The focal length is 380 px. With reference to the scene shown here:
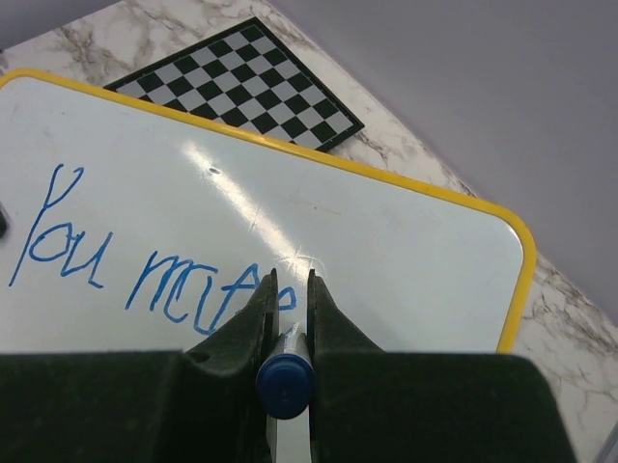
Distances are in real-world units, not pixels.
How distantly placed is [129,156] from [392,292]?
0.178m

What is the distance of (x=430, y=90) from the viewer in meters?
0.620

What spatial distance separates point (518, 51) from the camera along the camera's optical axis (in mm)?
481

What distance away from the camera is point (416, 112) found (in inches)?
26.35

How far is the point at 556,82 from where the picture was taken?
0.467 metres

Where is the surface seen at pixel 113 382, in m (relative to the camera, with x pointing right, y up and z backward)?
(-0.018, -0.014, -0.034)

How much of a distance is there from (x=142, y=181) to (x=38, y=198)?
66 millimetres

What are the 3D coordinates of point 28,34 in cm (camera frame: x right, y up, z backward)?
(-51.3, 36.2, -68.0)

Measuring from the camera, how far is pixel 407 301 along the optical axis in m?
0.201

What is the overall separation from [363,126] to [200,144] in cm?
47.9

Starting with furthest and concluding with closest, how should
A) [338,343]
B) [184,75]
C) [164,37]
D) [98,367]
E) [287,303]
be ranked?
1. [164,37]
2. [184,75]
3. [287,303]
4. [338,343]
5. [98,367]

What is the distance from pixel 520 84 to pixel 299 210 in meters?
0.445

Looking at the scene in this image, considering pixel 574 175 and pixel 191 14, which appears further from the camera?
pixel 191 14

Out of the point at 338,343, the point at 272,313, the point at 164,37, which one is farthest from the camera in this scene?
the point at 164,37

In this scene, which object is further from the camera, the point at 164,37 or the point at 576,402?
the point at 164,37

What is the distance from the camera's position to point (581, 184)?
0.522 m

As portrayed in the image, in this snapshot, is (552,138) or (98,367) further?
(552,138)

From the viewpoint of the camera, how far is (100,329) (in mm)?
210

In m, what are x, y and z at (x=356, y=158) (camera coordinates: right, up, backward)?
(0.079, 0.131, -0.661)

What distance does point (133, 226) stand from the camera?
22.3 cm

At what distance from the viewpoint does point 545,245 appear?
628 mm

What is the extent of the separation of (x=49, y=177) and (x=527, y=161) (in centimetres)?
59.3

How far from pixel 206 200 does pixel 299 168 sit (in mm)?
59
